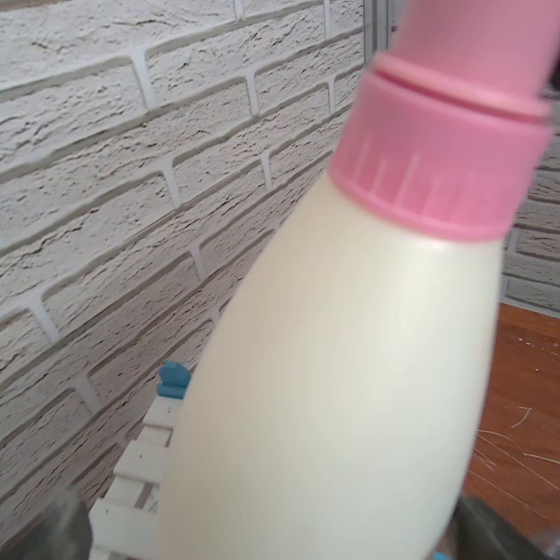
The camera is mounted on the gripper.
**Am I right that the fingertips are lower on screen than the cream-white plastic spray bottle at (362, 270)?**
Yes.

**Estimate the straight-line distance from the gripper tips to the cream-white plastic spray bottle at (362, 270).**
I estimate 6.3 cm.

